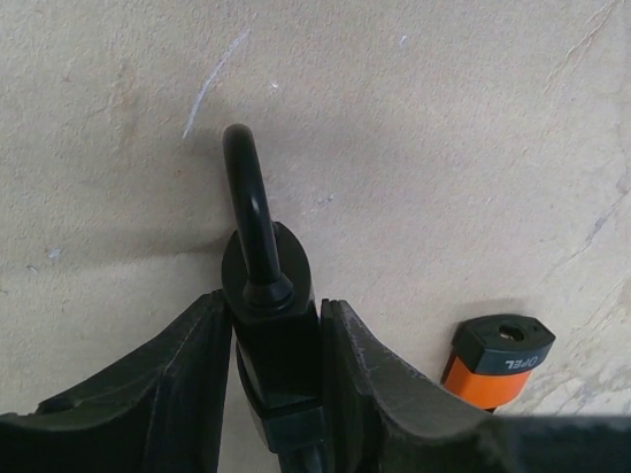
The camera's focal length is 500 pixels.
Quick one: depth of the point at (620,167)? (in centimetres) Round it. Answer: Roughly 23 centimetres
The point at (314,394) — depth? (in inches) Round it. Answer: Roughly 5 inches
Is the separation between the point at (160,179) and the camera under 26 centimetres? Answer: Yes
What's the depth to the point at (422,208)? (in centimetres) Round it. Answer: Roughly 20 centimetres
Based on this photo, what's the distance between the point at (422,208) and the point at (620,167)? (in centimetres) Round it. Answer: Roughly 11 centimetres
